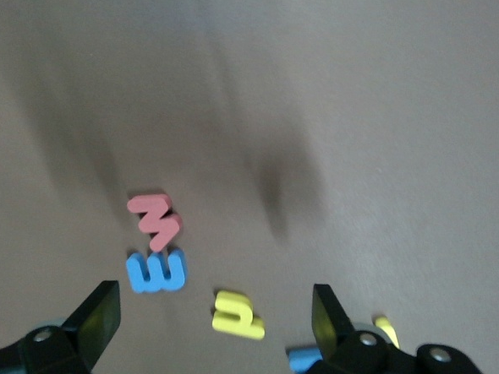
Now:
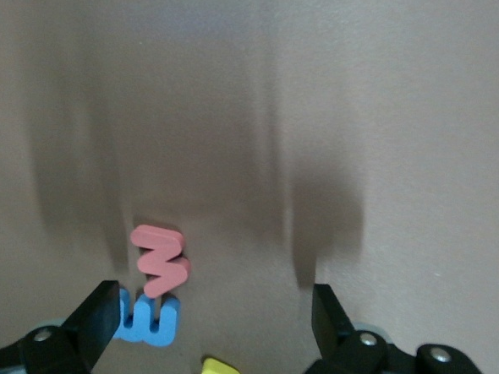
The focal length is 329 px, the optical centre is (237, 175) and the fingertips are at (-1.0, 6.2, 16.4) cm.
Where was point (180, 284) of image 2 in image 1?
[176, 234]
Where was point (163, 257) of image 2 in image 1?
[157, 216]
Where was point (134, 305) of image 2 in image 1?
[147, 261]
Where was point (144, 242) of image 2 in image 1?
[139, 208]
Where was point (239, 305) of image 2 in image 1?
[231, 245]
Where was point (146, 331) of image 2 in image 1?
[162, 280]
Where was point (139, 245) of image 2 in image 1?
[135, 211]
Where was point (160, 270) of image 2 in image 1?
[157, 227]
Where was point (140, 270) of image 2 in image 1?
[142, 231]
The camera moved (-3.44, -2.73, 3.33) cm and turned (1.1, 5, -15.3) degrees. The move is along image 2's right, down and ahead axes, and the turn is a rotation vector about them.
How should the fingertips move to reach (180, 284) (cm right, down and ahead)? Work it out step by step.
Same point in image 1: (176, 234)
Lens distortion: small
With the camera's turn undone = (176, 234) rotated by (-1.1, -5, 15.3) degrees = (131, 219)
Parallax in y = 219 − 284 = -65 px
Pixels from centre = 219 − 175 = 44 px
Depth = (focal length × move down − pixels from centre × move ahead) ÷ parallax = (329 × (-2.73) − 44 × 3.33) ÷ (-65) = (-898.17 − 146.52) ÷ (-65) = -1044.69 ÷ (-65) = 16.1 cm
Right of the camera = (x − centre x) × depth ÷ focal length = (180 − 237) × 16.1 ÷ 329 = -2.8 cm
Down from the camera = (y − centre y) × depth ÷ focal length = (284 − 175) × 16.1 ÷ 329 = 5.3 cm
Offset = (right, down, depth) − fingertips = (-2.8, 5.3, 16.1) − (-1.0, 6.2, 16.4) = (-1.8, -0.9, -0.3) cm
Is that point where the fingertips would close? yes
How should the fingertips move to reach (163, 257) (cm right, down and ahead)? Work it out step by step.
Same point in image 1: (157, 216)
Lens distortion: small
With the camera's turn undone = (157, 216) rotated by (-1.1, -5, 15.3) degrees = (117, 196)
Parallax in y = 196 − 257 = -61 px
Pixels from centre = 196 − 175 = 21 px
Depth = (focal length × move down − pixels from centre × move ahead) ÷ parallax = (329 × (-2.73) − 21 × 3.33) ÷ (-61) = (-898.17 − 69.93) ÷ (-61) = -968.1 ÷ (-61) = 15.9 cm
Right of the camera = (x − centre x) × depth ÷ focal length = (163 − 237) × 15.9 ÷ 329 = -3.6 cm
Down from the camera = (y − centre y) × depth ÷ focal length = (257 − 175) × 15.9 ÷ 329 = 4.0 cm
Offset = (right, down, depth) − fingertips = (-3.6, 4.0, 15.9) − (-1.0, 6.2, 16.4) = (-2.6, -2.2, -0.5) cm
Is that point where the fingertips would close? no
